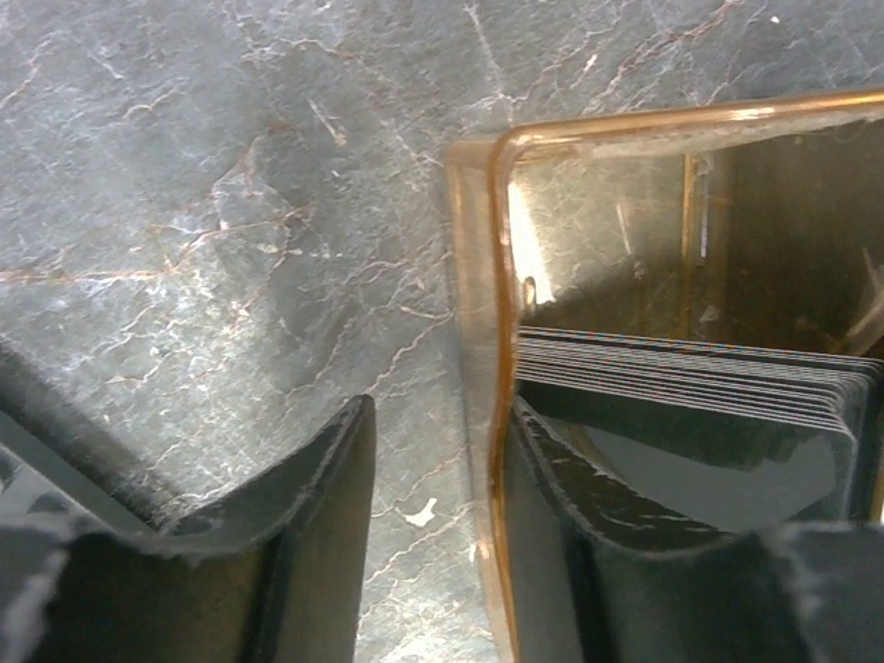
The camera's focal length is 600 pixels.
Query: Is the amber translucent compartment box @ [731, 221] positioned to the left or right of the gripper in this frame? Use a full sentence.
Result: With respect to the fingers, the amber translucent compartment box @ [731, 221] is located on the right.
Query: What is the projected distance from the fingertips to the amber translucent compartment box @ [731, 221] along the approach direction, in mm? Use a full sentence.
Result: Ignoring sideways offset, the amber translucent compartment box @ [731, 221] is ahead of the fingertips along the gripper's axis by 49 millimeters.
